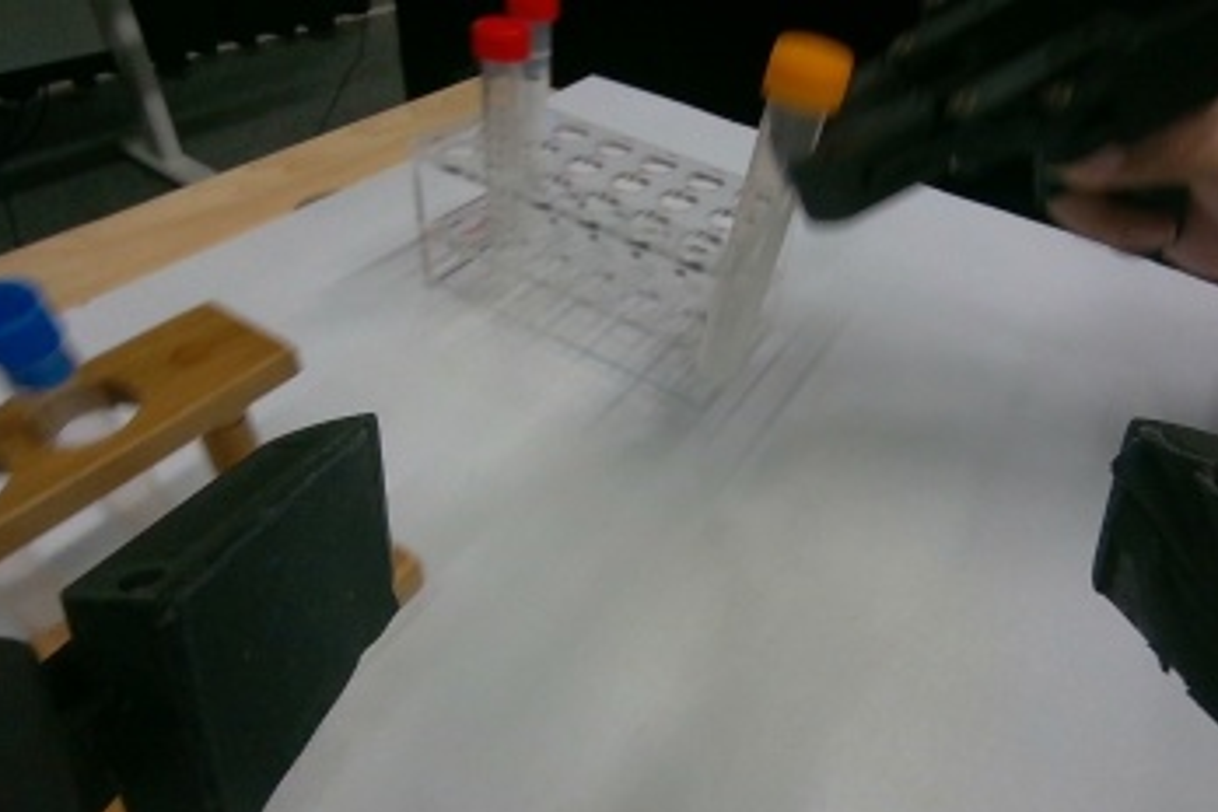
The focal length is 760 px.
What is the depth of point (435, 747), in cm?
21.6
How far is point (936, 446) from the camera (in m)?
0.331
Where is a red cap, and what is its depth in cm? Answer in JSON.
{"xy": [498, 33], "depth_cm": 28.2}
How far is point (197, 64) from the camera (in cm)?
203.1
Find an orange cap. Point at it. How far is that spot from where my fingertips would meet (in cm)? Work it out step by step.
Where the fingertips would meet: at (736, 471), depth ~ 11.4 cm
Orange cap: at (810, 71), depth ~ 19.0 cm
Ahead = object depth - fingertip depth = 19.0 - 11.4 = 7.6 cm
Right of the fingertips ~ 2.5 cm
Down from the fingertips ~ -9.5 cm
Distance = sqrt(ahead**2 + right**2 + down**2) = sqrt(7.6**2 + 2.5**2 + (-9.5)**2) = 12.4 cm
